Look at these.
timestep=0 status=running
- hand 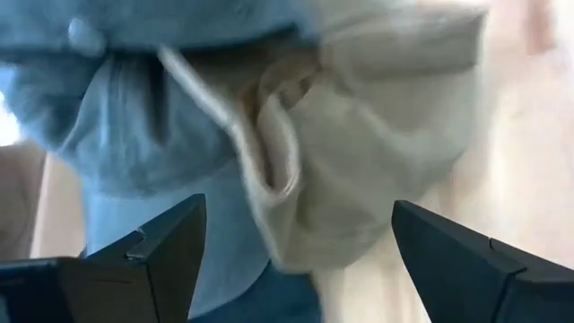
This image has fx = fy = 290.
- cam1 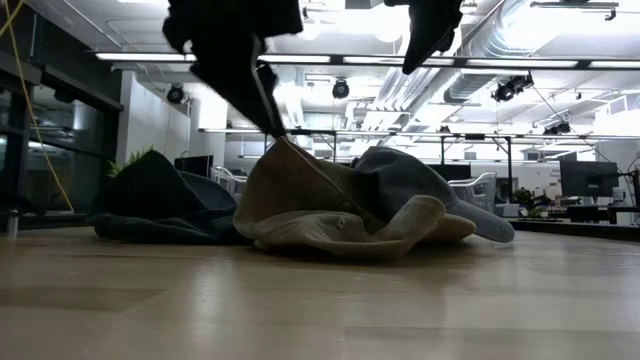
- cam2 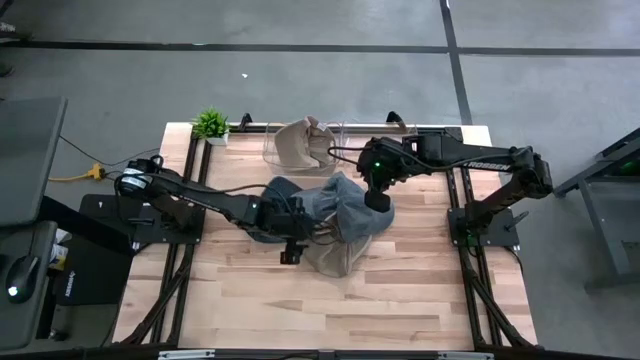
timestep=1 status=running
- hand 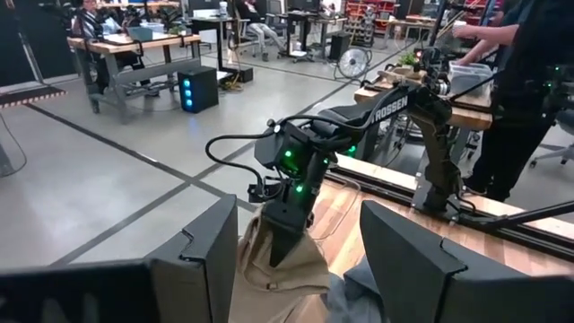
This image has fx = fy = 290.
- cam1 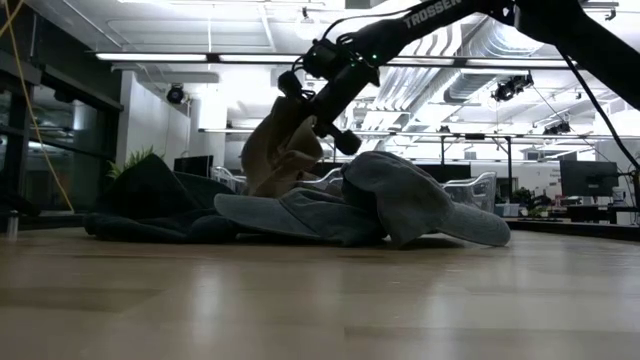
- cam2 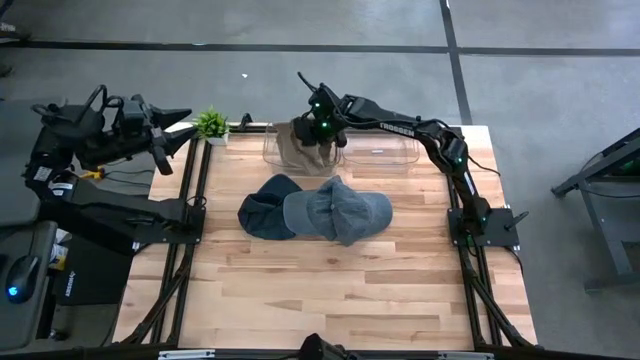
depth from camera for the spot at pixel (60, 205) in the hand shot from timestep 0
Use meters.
about 0.241m
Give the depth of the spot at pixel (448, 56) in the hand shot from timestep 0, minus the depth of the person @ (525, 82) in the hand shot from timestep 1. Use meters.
-1.285m
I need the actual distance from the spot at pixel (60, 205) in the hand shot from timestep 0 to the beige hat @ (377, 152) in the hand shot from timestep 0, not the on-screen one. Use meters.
about 0.258m
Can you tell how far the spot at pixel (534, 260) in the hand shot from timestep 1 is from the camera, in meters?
about 0.717m
